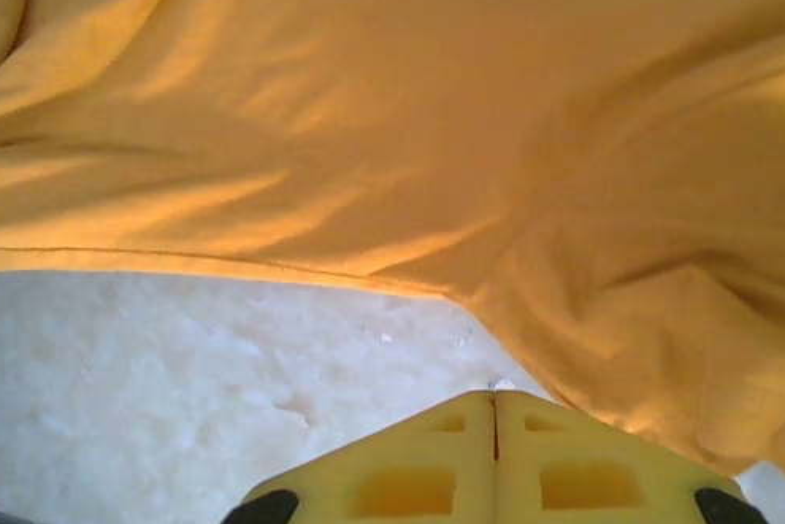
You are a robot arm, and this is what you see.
fingers-to-t-shirt @ (535, 40) vertical offset, gripper frame ... Up: 1.2 cm.
the t-shirt @ (535, 40) offset from the fingertips along pointing direction ... 20.4 cm.
lateral move to align with the t-shirt @ (535, 40) ... Right: 2.1 cm.
